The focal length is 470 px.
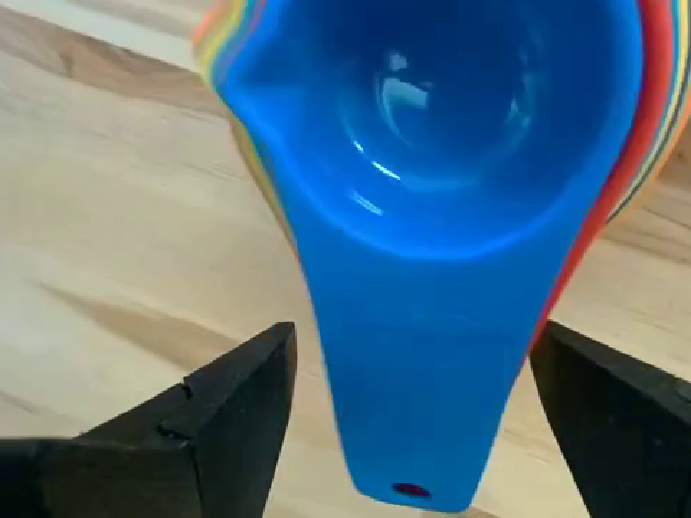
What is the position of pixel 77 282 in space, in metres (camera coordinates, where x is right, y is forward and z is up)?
(-0.111, 0.200, -0.010)

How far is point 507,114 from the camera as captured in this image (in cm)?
7.5

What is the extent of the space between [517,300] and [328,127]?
0.043 m

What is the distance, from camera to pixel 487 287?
0.074 m

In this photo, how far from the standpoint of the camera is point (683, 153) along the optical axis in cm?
12.3

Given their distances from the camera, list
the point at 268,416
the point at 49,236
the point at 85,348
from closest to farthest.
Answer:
1. the point at 268,416
2. the point at 49,236
3. the point at 85,348

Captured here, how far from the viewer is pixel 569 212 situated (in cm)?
6.8

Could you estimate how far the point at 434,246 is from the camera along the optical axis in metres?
0.075

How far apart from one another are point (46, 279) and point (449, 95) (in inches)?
7.66

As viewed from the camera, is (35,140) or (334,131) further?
(35,140)

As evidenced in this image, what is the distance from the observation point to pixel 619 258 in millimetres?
138

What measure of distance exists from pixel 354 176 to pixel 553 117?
0.108 feet

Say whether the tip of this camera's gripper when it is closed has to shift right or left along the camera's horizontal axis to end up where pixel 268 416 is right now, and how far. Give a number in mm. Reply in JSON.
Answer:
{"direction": "left", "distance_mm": 31}

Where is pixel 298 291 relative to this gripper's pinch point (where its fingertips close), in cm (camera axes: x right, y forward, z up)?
(-3.4, 6.5, 0.7)

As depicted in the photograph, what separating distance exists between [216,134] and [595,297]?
0.441ft

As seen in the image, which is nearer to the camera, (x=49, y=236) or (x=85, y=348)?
(x=49, y=236)

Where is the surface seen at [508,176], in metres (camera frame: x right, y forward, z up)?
(0.027, 0.075, 0.014)

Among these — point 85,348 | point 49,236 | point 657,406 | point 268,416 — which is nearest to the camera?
point 657,406

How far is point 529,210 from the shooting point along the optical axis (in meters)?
0.071

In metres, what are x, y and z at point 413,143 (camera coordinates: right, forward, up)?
(0.012, 0.081, 0.020)

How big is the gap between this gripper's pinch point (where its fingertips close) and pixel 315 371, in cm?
8.7

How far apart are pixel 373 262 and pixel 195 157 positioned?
0.359 ft

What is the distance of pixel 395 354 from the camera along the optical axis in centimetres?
8.3

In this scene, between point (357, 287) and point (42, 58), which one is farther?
point (42, 58)

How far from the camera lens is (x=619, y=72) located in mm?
61

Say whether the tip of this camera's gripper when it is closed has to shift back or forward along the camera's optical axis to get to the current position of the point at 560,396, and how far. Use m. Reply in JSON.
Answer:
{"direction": "back", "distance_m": 0.019}

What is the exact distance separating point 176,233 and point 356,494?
0.136 meters
